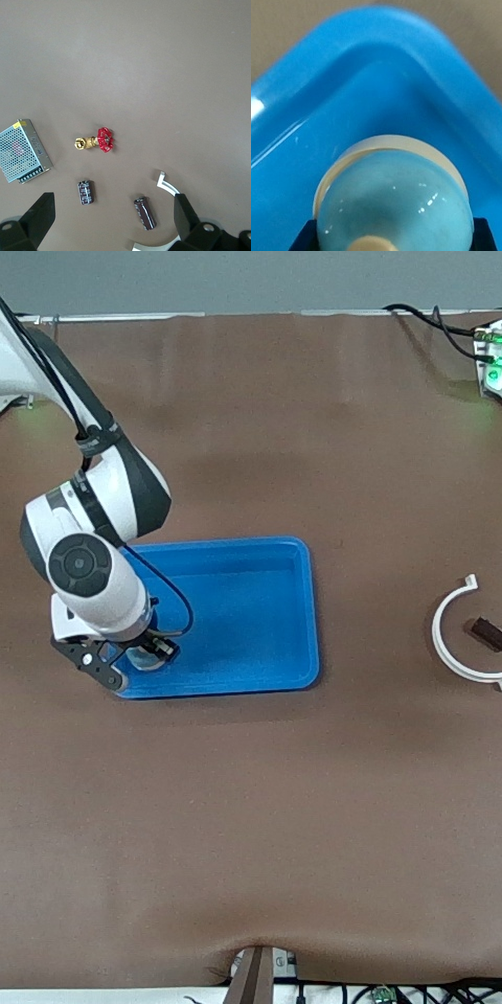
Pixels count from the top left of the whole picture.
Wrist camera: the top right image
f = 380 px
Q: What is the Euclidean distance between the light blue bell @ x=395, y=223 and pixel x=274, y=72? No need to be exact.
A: 7 centimetres.
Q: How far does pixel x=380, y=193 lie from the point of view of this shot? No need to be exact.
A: 13 centimetres.
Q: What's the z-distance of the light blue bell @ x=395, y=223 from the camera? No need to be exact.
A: 13 centimetres.
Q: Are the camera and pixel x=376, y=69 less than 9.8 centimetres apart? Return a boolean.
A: False
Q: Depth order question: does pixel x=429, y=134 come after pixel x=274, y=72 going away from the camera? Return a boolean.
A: True
